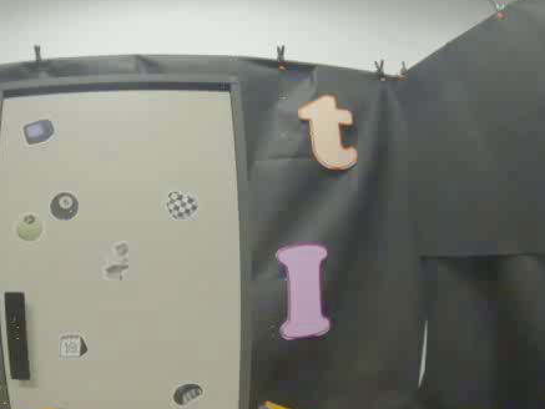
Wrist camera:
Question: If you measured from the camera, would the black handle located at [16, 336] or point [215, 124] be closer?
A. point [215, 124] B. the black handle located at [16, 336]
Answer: B

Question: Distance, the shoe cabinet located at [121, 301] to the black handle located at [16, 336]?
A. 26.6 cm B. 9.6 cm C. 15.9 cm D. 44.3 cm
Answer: C

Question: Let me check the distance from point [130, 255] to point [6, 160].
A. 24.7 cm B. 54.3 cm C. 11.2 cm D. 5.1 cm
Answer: A

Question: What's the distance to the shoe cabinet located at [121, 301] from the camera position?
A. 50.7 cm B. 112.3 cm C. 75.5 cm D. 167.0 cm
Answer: A

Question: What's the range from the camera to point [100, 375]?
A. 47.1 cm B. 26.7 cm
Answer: A

